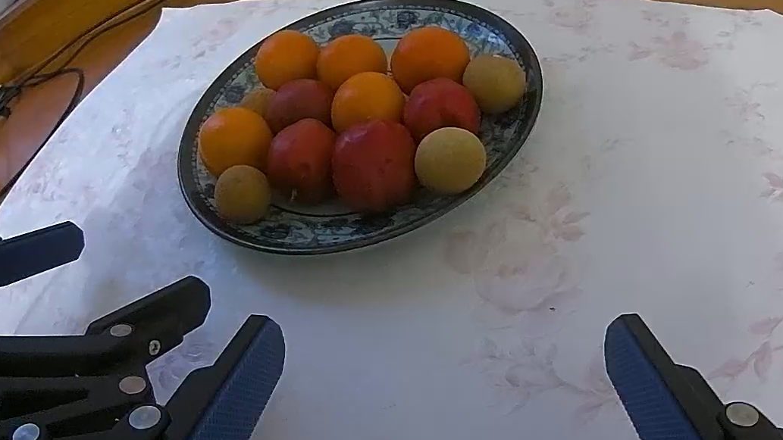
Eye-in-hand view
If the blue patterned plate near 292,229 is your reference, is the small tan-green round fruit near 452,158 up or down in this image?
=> up
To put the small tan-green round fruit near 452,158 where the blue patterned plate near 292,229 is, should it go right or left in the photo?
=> left
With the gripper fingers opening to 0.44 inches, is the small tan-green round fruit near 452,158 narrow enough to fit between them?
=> no
